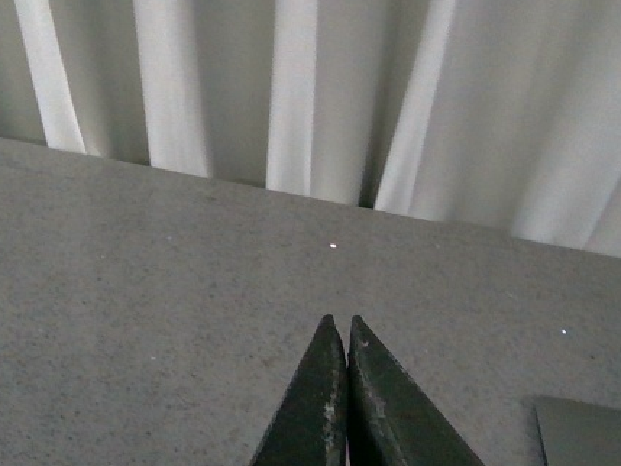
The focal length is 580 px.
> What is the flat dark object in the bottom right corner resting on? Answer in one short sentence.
It is resting on the speckled grey surface.
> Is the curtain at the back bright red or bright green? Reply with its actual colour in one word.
White
> From the surface at [610, 401], how far is the speckled grey desk at [78, 295]?
about 444 mm
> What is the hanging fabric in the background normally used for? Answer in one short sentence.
It is normally used to cover a window or screen off an area.
> Depth to the surface at [177, 343], please.
about 463 mm
